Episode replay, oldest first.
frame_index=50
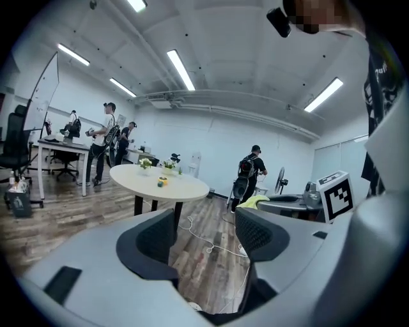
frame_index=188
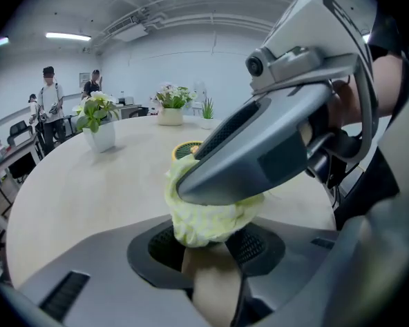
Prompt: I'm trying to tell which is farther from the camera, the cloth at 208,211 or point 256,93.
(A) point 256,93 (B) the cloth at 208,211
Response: (A)

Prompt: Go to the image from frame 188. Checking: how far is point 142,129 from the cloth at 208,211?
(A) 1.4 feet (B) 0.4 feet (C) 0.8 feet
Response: (A)

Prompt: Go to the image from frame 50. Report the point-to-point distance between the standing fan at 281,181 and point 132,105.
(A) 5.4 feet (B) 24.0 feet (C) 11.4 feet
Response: (B)

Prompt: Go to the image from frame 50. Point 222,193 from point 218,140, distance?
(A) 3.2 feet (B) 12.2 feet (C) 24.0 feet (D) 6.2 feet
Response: (D)

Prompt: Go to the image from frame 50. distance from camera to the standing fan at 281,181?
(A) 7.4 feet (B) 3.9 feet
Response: (A)

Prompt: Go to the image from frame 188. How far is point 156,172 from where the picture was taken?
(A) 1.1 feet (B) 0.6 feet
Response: (B)

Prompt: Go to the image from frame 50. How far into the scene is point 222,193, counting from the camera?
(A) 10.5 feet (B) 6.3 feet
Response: (A)

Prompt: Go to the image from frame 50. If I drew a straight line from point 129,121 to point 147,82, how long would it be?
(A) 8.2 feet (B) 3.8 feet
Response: (A)

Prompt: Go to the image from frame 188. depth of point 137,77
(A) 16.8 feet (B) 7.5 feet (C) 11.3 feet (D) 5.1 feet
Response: (B)

